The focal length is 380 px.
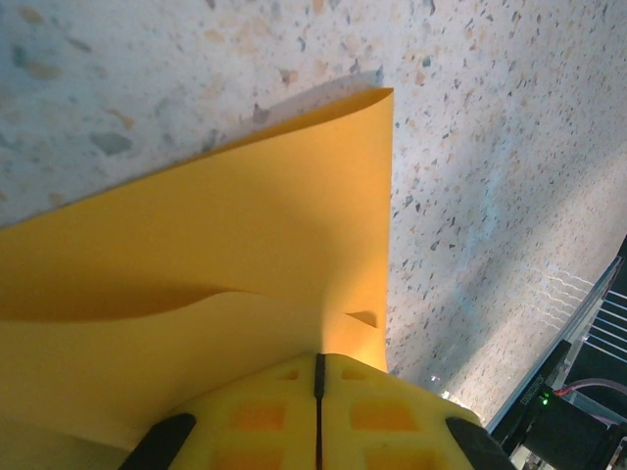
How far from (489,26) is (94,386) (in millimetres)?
109

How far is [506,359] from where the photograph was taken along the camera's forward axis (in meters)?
0.26

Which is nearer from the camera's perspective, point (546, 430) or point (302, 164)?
point (302, 164)

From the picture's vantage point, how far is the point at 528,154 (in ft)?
0.46

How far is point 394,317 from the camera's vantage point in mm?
115

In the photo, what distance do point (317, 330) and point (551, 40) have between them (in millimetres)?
113

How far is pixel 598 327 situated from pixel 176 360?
0.74 meters

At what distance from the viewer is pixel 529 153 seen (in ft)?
0.46

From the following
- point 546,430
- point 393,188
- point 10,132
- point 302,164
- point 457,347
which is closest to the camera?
point 10,132

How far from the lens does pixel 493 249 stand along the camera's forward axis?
15.3 cm

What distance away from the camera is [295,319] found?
78 millimetres

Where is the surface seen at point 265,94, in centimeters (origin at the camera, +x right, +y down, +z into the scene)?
(-0.7, -2.1, 5.7)

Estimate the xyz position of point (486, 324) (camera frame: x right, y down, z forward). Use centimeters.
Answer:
(8.6, 4.5, 18.9)

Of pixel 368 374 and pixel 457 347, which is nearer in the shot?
pixel 368 374

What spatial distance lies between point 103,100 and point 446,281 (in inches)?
4.62

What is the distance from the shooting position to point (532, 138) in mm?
137

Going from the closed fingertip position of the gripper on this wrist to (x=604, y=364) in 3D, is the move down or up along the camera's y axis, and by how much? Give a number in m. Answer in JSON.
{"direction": "down", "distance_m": 0.182}

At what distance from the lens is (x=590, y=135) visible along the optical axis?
18.8cm

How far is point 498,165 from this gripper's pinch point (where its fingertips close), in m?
0.09

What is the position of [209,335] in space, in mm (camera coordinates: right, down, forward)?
(-18, 17, 64)

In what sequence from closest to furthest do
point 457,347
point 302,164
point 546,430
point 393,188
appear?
1. point 302,164
2. point 393,188
3. point 457,347
4. point 546,430

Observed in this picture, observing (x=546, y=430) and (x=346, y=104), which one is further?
(x=546, y=430)

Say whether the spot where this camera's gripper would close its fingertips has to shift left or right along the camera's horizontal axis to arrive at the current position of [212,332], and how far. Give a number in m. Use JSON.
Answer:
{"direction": "left", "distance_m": 0.018}

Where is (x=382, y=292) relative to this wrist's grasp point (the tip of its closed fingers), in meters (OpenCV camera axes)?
(0.017, -0.019, 0.007)

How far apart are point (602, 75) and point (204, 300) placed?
0.19 meters

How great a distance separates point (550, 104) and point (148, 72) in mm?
141

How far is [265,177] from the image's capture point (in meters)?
0.06
